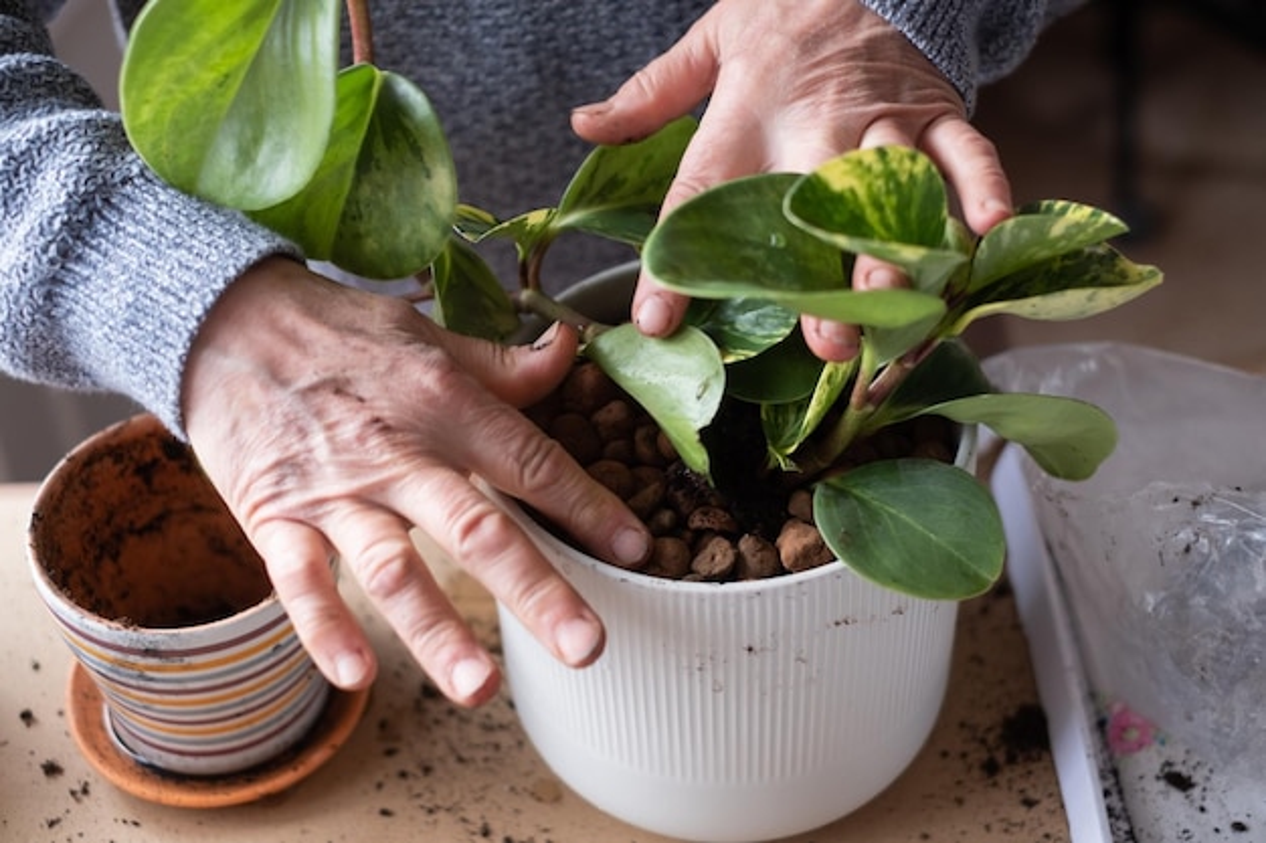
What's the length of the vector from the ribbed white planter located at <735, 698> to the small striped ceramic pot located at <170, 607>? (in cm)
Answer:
27.2 cm.
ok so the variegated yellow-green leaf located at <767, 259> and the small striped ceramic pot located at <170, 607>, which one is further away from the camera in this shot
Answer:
The small striped ceramic pot.
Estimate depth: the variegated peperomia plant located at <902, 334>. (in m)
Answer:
0.739 m.
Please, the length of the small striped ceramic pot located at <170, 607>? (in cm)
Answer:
14.9 cm.
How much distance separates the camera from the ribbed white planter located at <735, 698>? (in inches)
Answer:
32.5 in.
